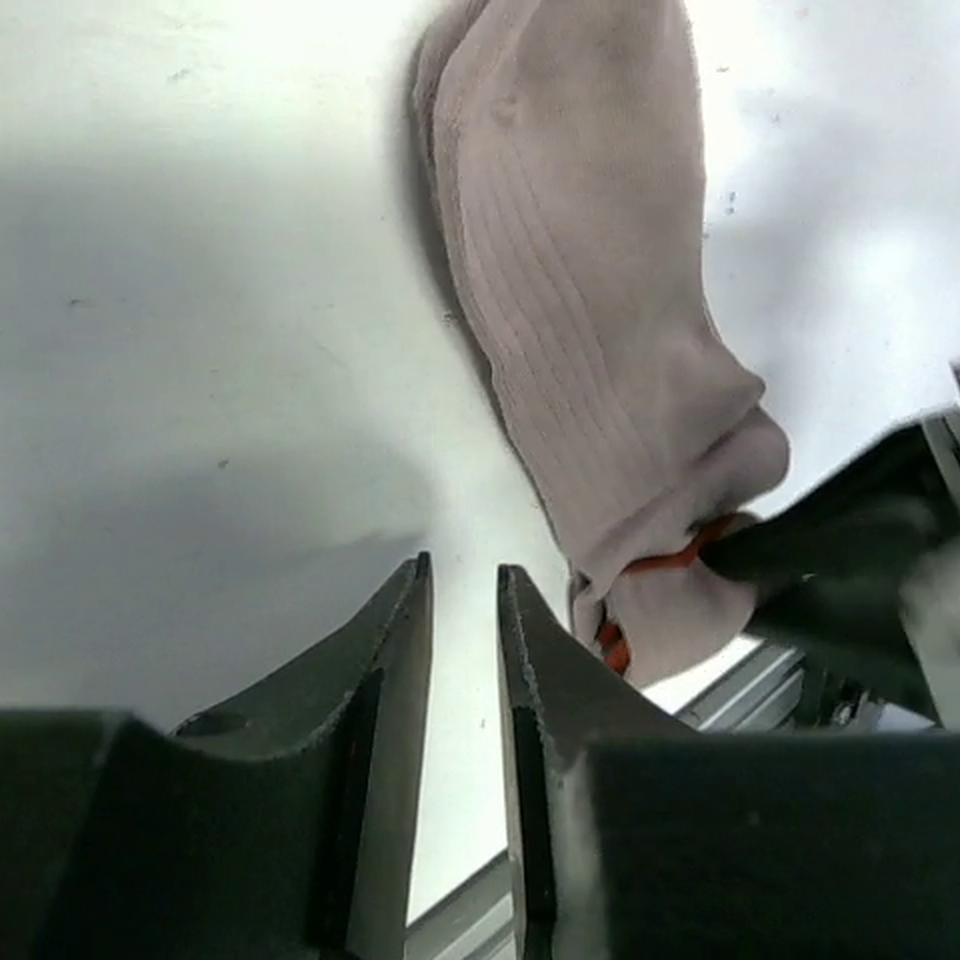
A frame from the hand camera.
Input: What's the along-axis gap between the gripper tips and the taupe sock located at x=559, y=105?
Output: Approx. 0.082 m
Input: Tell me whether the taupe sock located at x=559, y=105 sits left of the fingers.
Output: No
